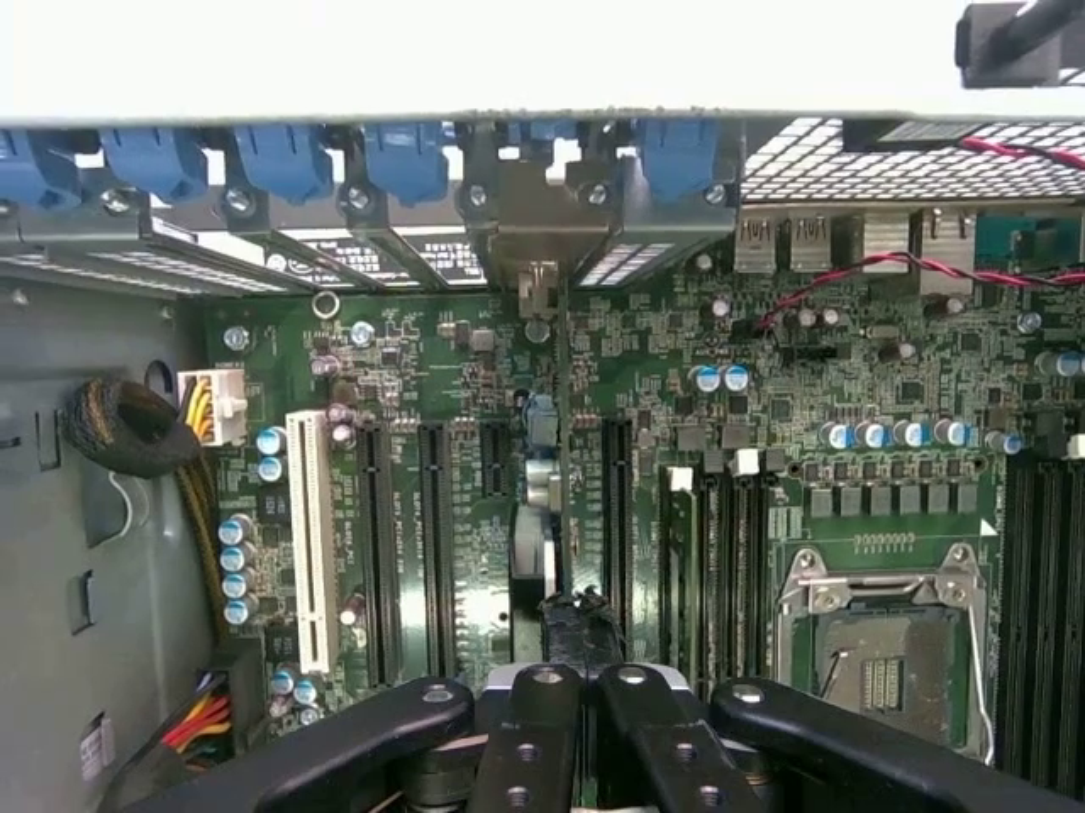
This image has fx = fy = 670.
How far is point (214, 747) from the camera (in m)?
0.20
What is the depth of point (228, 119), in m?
0.07
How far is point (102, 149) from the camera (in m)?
0.10
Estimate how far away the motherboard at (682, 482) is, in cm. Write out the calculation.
True span: about 27.7 cm
Edge pixels: (217, 465), (1015, 495)
Span in the image = sqrt((1015 - 217)^2 + (495 - 465)^2) = 799 px
Depth = focal length * true span / span in the image = 670 * 27.7 / 799 = 23.2 cm
